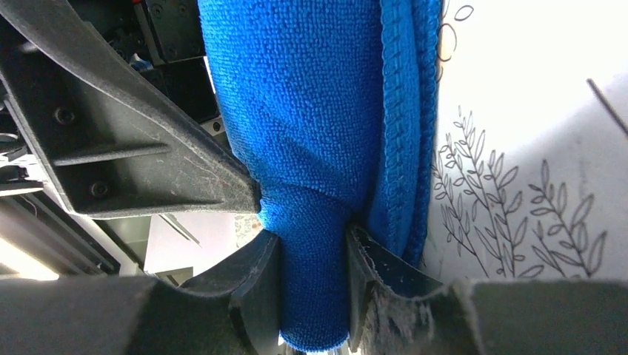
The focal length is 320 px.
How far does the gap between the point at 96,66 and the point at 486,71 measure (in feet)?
0.364

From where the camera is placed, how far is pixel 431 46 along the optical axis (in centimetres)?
8.5

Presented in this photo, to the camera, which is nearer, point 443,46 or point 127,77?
point 443,46

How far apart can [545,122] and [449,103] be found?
2.9 cm

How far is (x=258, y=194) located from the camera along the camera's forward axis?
0.342 feet

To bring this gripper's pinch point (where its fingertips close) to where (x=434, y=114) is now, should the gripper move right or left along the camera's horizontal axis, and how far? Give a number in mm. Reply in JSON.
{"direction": "right", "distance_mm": 34}

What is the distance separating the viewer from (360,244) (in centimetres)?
10.1

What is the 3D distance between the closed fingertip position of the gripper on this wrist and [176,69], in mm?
113

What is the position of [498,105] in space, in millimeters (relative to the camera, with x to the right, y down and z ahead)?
(38, -16, 68)

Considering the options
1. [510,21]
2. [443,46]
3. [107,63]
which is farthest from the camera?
[107,63]

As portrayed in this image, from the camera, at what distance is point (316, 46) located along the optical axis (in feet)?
0.275

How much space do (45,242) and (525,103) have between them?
3.621 metres

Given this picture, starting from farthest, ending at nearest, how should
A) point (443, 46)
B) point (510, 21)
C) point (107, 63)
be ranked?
1. point (107, 63)
2. point (443, 46)
3. point (510, 21)

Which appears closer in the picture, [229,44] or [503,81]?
[503,81]

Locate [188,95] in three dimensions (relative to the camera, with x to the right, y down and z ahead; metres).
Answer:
(-0.075, -0.050, 0.187)

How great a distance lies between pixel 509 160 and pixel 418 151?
1.28 inches

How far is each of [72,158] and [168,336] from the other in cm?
11.0

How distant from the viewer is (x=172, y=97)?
0.179 m

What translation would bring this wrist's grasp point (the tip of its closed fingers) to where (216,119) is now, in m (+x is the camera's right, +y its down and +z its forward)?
(-0.061, -0.056, 0.049)

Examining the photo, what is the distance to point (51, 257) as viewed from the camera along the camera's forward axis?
276.2 cm

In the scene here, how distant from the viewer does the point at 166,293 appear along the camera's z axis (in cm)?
3.5

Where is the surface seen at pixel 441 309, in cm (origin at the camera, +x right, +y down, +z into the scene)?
(1.4, 1.4, 3.6)

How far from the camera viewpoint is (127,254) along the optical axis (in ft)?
10.236

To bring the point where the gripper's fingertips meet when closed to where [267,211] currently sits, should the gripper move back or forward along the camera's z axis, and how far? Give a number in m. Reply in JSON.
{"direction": "back", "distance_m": 0.038}

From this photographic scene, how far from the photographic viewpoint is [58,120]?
0.114 metres

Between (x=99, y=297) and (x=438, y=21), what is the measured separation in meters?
0.091

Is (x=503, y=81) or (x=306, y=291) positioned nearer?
(x=503, y=81)
